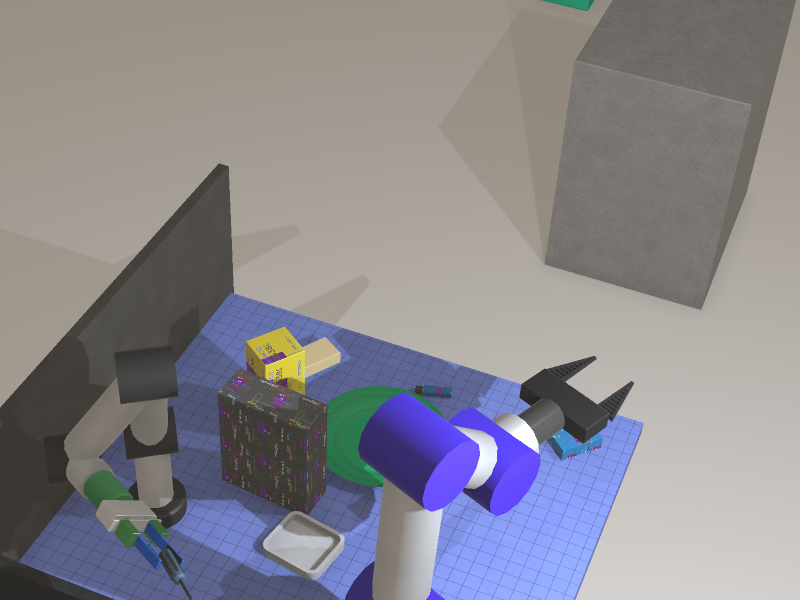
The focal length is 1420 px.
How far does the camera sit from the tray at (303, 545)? 2.28 m.
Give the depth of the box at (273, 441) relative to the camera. 2.25 m.
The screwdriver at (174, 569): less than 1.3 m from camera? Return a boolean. False
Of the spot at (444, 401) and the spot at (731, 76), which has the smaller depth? The spot at (444, 401).
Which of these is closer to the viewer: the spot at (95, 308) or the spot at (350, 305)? The spot at (95, 308).
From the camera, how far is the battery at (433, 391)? 2.55 m.
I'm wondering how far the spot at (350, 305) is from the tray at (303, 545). 1.62 m.
